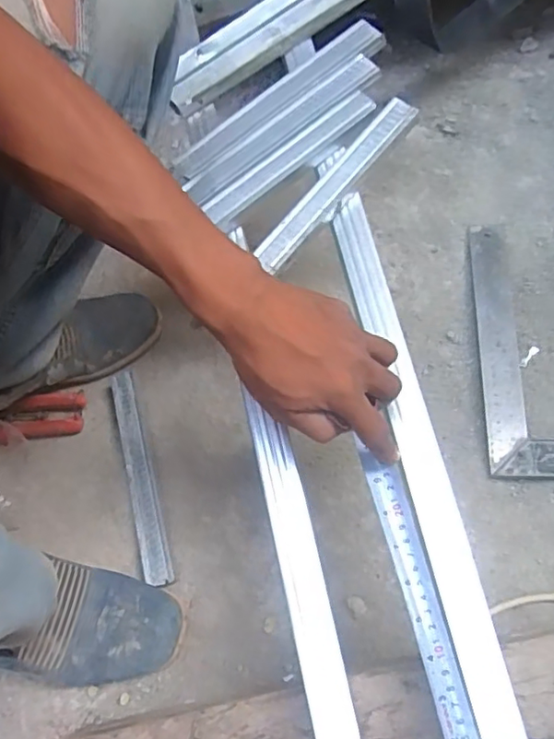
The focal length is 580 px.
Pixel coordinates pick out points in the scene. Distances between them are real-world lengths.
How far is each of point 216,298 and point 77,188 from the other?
0.314 ft

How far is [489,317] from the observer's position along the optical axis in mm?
647

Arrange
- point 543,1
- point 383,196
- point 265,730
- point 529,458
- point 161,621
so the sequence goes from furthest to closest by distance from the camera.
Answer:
point 543,1 → point 383,196 → point 529,458 → point 161,621 → point 265,730

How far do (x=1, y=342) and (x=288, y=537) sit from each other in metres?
0.331

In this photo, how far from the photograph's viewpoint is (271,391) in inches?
14.44

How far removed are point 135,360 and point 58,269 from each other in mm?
146

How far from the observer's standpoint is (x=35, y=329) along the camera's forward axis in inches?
21.81

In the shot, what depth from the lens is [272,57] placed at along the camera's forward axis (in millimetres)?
594

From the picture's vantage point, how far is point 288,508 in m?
0.428

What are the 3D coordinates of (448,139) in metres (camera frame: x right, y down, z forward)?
(0.214, -0.277, 0.755)

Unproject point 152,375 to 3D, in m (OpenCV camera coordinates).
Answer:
(-0.134, 0.012, 0.643)

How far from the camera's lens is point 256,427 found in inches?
17.79

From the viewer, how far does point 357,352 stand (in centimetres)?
37.2

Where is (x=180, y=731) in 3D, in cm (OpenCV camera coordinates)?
(-7.1, 27.0, 40.5)

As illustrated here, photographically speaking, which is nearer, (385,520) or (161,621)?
(385,520)

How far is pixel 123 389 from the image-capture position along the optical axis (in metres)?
0.616

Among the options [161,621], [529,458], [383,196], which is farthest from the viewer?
[383,196]

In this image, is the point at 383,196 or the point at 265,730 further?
the point at 383,196

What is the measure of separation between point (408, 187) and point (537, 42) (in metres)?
0.296

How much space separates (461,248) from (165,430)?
399 mm

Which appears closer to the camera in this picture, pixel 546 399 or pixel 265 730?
pixel 265 730

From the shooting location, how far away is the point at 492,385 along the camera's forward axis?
0.617 meters

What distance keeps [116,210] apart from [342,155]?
10.12 inches
